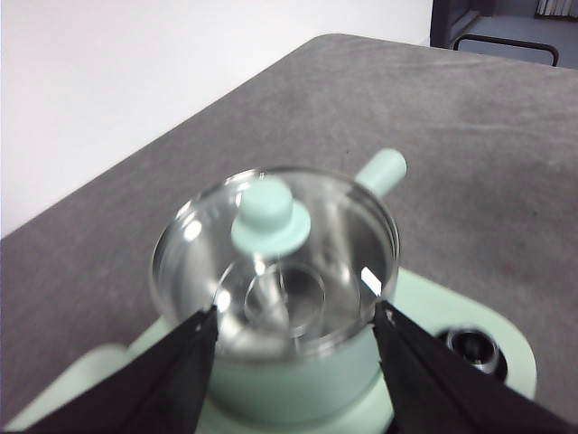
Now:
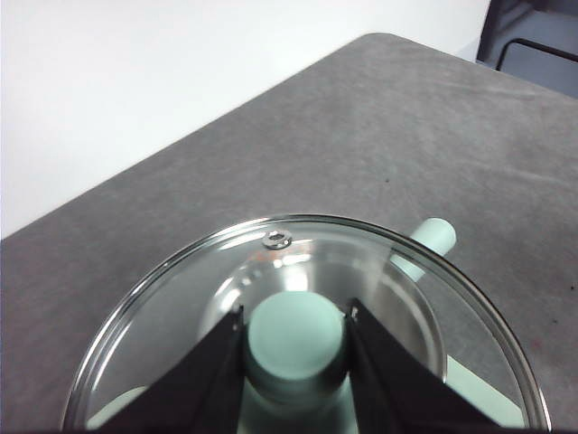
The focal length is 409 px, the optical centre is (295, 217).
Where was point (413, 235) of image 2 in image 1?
[362, 167]
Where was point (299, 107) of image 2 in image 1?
[257, 103]
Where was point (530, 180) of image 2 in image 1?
[483, 131]
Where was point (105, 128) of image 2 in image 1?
[66, 138]
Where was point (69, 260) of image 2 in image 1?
[40, 265]
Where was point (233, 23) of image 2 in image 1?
[181, 30]
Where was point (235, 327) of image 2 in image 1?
on the gripper
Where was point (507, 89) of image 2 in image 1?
[452, 61]
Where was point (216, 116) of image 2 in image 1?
[178, 122]
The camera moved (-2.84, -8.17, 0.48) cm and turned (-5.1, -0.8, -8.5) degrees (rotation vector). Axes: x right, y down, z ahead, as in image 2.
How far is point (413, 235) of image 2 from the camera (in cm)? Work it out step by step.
In image 1: (362, 167)
Lens distortion: small
Corrected for the turn = (362, 167) rotated by (5.1, 0.8, 8.5) degrees = (378, 141)
Parallax in y = 141 − 235 = -94 px
Pixels from centre = 141 − 217 = -76 px
Depth = (focal length × move down − pixels from centre × move ahead) ÷ parallax = (409 × (-8.17) − (-76) × 0.48) ÷ (-94) = (-3341.53 − (-36.48)) ÷ (-94) = -3305.05 ÷ (-94) = 35.2 cm
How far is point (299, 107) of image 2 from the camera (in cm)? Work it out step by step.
In image 1: (257, 103)
Lens distortion: small
Corrected for the turn = (257, 103) rotated by (5.1, 0.8, 8.5) degrees = (282, 59)
Parallax in y = 59 − 107 = -48 px
Pixels from centre = 59 − 217 = -158 px
Depth = (focal length × move down − pixels from centre × move ahead) ÷ parallax = (409 × (-8.17) − (-158) × 0.48) ÷ (-48) = (-3341.53 − (-75.84)) ÷ (-48) = -3265.69 ÷ (-48) = 68.0 cm
